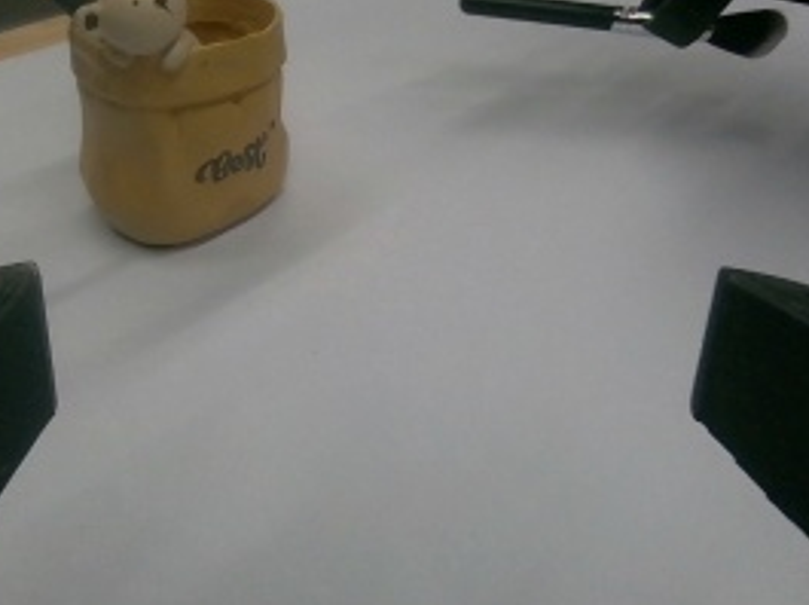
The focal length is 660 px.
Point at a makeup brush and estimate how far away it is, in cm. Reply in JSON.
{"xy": [746, 32], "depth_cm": 30.3}
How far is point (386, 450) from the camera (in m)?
0.189
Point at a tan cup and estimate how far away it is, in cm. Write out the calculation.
Location: (184, 151)
Edges: (83, 121), (278, 105)
Apparent span = √((278 - 83)² + (121 - 105)²) = 196 px
True span ≈ 7.2 cm
Depth = focal length · true span / apparent span = 660 · 7.2 / 196 = 24.2 cm
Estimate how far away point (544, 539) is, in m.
0.169
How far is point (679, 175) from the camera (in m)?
0.301
